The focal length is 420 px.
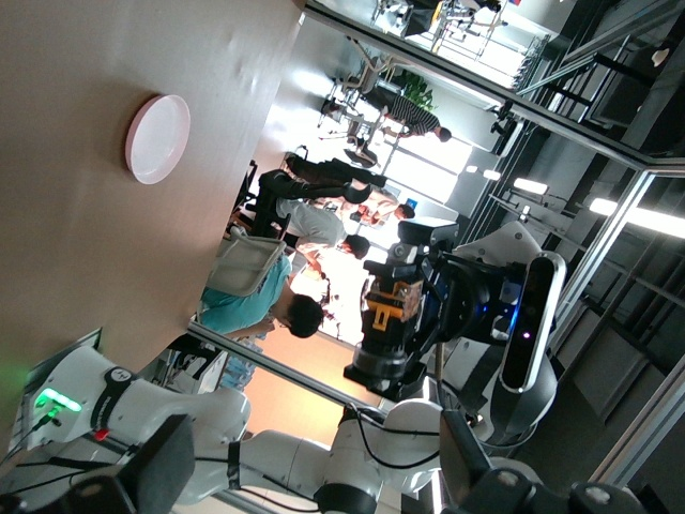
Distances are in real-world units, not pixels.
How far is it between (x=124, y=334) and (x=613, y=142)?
1439mm

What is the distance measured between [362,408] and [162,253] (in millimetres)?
653

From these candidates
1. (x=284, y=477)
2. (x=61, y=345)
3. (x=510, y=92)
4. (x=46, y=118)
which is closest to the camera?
(x=46, y=118)

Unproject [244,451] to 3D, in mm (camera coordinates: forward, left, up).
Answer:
(771, 189, -354)

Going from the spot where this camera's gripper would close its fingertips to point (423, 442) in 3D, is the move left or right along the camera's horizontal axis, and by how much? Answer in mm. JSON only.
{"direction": "right", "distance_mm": 126}

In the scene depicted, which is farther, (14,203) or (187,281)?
(187,281)

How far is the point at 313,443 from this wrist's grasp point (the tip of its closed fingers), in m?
0.666

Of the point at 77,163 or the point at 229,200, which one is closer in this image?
the point at 77,163

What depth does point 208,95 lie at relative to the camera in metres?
0.923

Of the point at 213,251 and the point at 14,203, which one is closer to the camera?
the point at 14,203

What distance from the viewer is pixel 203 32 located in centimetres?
80.0

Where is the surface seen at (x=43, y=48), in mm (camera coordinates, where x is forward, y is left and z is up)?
(513, 377, 265)

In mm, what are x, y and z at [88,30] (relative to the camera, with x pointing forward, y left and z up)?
(557, 349, 313)

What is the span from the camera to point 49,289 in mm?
710

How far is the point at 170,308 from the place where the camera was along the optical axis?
1.251m

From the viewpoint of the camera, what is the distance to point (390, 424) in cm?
65.4

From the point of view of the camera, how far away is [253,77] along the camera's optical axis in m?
1.107

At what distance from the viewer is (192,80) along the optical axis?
83.5 cm

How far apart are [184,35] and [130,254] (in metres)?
0.459

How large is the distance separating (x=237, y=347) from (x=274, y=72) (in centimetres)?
94.6

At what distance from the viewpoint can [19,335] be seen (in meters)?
0.691

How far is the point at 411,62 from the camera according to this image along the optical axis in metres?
1.322

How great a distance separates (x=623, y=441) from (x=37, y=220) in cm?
112.8

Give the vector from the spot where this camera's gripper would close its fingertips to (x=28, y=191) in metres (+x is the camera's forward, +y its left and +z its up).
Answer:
(0.415, 0.438, 0.162)

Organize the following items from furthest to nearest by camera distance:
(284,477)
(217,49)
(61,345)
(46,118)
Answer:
(217,49) > (61,345) > (284,477) > (46,118)

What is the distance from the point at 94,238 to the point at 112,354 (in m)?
0.395

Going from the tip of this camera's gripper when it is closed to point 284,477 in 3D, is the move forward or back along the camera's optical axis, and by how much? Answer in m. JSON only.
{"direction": "forward", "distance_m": 0.564}
